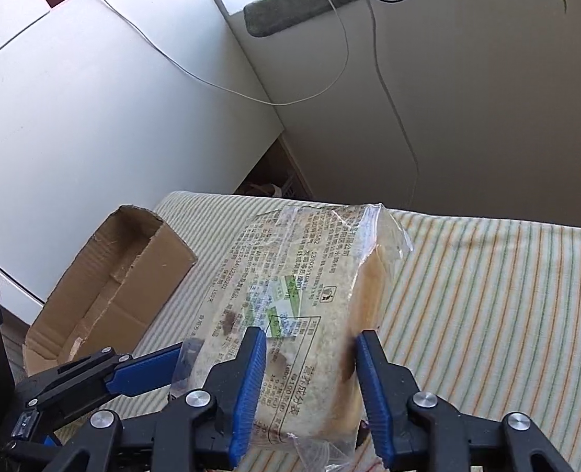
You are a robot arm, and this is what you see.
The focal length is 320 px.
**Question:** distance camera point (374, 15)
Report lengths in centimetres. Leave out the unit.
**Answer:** 42.0

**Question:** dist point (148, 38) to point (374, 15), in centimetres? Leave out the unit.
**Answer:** 38.1

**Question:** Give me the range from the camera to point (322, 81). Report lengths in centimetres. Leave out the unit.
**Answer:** 58.6

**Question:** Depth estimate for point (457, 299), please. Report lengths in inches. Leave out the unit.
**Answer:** 7.9

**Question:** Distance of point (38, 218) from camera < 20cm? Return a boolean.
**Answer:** false

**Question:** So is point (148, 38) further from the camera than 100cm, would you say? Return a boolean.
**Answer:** false

